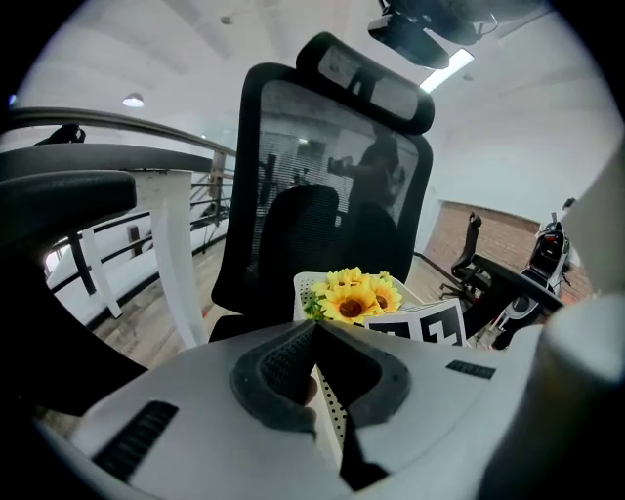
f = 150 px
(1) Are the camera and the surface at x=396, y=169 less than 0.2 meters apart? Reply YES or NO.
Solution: NO.
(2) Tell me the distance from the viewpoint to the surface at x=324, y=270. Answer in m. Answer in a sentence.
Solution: That's 0.323 meters.
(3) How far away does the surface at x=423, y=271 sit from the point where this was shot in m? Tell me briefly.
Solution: About 2.279 meters from the camera.
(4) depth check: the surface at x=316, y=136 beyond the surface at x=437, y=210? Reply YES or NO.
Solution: NO.
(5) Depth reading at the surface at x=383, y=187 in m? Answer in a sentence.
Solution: I'd say 0.319 meters.
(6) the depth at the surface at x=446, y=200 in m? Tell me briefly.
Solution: 2.457 meters or so.
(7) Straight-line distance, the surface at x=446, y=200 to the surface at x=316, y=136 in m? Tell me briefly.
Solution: 3.670 meters or so.
